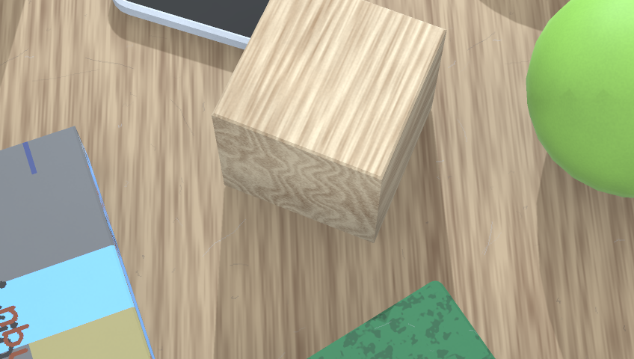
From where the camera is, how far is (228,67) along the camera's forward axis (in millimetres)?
446

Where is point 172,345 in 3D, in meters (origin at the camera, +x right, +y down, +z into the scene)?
(-0.049, 0.056, 0.404)

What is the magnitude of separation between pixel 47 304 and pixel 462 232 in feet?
0.47

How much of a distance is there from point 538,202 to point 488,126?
0.03m

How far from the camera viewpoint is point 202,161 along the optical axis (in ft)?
1.41

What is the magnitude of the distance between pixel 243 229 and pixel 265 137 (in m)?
0.06

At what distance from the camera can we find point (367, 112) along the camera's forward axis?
374mm

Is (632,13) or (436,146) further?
(436,146)

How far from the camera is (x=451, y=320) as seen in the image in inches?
14.57

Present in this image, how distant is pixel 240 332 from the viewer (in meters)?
0.41

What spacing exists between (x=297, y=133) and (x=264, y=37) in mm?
36

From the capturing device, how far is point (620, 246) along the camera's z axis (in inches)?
16.44

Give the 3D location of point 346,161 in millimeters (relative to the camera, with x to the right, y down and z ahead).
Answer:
(9, -6, 368)

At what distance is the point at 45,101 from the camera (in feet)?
1.44

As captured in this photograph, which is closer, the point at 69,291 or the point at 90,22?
the point at 69,291

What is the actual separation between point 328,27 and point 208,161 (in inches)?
2.95

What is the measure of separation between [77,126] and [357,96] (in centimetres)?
11.7

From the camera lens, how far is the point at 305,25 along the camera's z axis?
0.39m

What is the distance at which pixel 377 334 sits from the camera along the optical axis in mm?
368

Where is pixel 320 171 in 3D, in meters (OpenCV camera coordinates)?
(0.001, -0.002, 0.380)
